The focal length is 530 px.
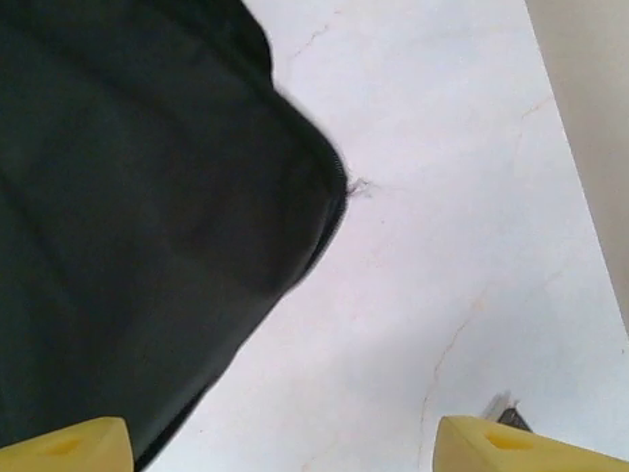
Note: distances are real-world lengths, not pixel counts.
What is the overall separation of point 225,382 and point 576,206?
0.436 metres

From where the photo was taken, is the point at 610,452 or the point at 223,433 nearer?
the point at 223,433

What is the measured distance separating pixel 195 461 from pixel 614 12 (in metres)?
0.613

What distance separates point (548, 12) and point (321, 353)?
50.9 cm

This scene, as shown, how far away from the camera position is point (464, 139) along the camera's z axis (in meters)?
0.520

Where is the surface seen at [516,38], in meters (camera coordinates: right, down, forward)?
(0.216, -0.212, 0.590)

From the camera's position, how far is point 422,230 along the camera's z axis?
47.3 cm

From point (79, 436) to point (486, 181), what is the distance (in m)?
0.495

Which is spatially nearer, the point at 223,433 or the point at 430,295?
the point at 223,433

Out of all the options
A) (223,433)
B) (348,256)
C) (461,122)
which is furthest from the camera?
(461,122)

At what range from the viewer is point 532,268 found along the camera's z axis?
53.8cm

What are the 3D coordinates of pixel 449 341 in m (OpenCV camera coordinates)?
(0.116, 0.091, 0.466)

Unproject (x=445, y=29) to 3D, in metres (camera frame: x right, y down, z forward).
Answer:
(0.128, -0.203, 0.535)

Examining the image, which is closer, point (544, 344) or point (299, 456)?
point (299, 456)

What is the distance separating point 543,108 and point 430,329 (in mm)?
293

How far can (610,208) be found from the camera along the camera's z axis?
2.102 feet

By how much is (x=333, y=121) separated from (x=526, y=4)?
37.7 cm

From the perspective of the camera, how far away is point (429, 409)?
1.451ft

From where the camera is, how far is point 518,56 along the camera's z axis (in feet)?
1.922

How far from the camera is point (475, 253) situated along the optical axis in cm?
50.1

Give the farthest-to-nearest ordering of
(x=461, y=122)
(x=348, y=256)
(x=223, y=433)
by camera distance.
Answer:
(x=461, y=122) → (x=348, y=256) → (x=223, y=433)

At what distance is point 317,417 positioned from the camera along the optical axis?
1.272 ft

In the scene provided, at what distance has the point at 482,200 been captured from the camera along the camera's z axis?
518mm
